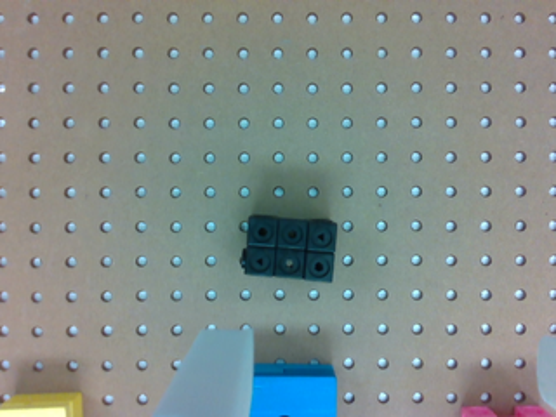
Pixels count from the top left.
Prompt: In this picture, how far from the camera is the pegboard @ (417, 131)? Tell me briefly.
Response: Roughly 391 millimeters from the viewpoint.

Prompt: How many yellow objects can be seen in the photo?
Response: There is one yellow object.

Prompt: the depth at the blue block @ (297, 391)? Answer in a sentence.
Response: The camera is 362 millimeters from the blue block @ (297, 391).

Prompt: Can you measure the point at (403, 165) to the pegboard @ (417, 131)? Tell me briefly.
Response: roughly 27 millimeters

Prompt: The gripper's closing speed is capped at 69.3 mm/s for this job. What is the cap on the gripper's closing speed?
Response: 69.3 mm/s

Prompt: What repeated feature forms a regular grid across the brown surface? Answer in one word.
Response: Holes

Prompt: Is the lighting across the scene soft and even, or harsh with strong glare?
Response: Soft and fairly even

